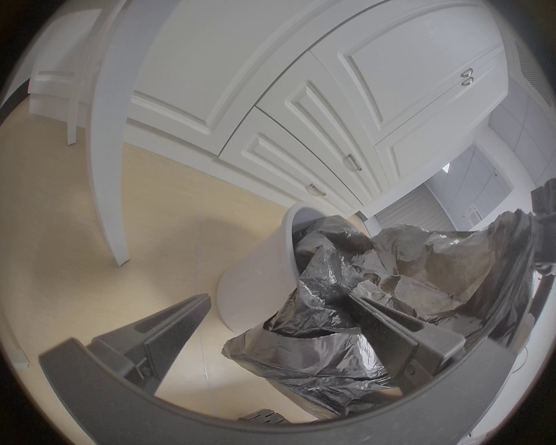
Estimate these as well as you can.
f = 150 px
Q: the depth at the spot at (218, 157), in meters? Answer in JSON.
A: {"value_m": 0.412}
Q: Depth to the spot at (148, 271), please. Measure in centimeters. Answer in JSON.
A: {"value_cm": 21.7}
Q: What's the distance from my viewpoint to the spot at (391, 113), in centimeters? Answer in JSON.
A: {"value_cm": 34.6}
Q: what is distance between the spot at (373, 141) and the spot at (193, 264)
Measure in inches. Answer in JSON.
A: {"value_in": 26.2}
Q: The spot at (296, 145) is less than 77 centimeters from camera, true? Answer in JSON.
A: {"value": true}
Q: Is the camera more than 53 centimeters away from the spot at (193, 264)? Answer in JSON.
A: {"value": false}
